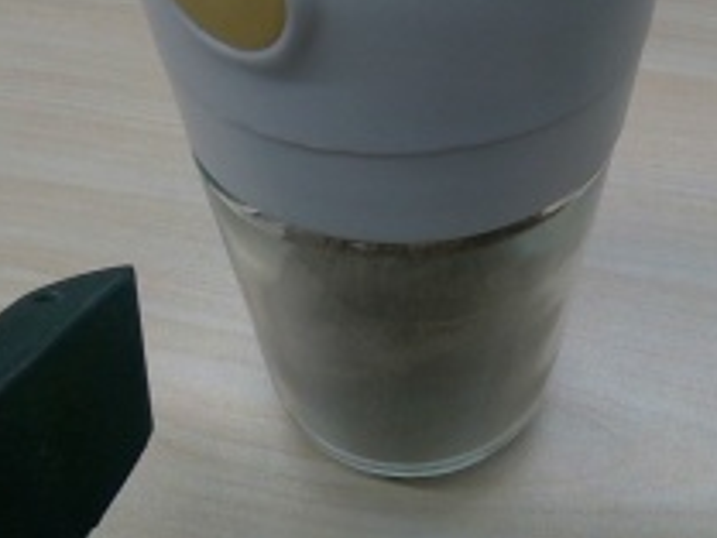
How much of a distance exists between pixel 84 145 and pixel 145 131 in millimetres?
18

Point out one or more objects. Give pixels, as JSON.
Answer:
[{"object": "white-capped glass grinder", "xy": [413, 87]}]

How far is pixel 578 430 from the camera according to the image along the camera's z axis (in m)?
0.16

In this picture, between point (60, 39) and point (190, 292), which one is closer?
point (190, 292)

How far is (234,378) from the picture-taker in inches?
6.96

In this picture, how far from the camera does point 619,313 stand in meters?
0.18

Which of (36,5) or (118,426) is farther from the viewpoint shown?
(36,5)

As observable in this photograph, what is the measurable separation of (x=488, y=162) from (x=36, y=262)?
15.7cm

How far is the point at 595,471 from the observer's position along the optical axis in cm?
15.5

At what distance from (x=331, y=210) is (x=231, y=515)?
9.4cm

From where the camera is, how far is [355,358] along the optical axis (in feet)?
0.38

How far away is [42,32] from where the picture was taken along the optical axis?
0.869ft

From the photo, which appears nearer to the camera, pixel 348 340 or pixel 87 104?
pixel 348 340

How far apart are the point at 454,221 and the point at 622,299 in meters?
0.11

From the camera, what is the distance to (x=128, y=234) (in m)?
0.21

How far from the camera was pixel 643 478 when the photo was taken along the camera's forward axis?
15.3 cm

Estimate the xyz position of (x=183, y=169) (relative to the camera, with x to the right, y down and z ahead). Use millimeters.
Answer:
(-49, -29, 219)

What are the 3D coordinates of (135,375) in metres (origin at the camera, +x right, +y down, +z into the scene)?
(-0.026, 0.012, 0.091)
